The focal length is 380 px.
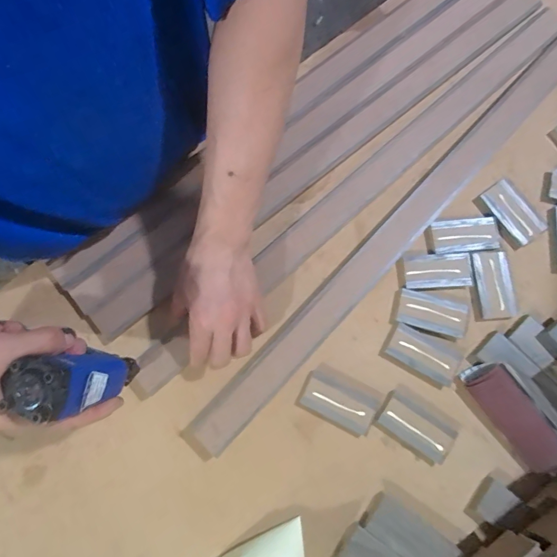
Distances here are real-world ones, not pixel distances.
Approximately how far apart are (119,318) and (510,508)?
0.464 m

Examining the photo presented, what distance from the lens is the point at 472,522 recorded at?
16.43 inches

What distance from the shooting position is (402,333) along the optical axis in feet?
1.449

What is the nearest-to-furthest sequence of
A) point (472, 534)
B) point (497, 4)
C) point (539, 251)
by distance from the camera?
point (472, 534) → point (539, 251) → point (497, 4)

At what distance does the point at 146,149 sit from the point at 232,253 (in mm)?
126

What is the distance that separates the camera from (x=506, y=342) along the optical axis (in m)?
0.448

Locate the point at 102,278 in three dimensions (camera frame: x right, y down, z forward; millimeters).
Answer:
(-204, 0, 422)

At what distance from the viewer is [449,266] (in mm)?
460

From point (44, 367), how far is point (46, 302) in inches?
8.36

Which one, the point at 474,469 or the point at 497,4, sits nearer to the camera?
the point at 474,469

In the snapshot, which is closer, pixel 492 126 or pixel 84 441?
pixel 84 441

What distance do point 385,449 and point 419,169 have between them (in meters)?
0.338

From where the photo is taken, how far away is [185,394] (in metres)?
0.423

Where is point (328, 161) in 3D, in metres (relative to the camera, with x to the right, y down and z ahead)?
(0.062, -0.146, 0.478)

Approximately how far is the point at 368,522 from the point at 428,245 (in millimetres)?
317

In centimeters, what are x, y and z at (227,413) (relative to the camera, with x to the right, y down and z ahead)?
(-5.6, 14.6, 40.5)

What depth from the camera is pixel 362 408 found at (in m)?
0.424

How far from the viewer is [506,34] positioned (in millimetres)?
523

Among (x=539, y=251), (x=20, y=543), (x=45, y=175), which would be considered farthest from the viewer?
(x=539, y=251)

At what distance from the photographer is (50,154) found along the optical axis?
27.9 centimetres

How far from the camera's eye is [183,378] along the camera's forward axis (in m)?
0.417

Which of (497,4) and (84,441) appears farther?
(497,4)

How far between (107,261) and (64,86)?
22.0 cm
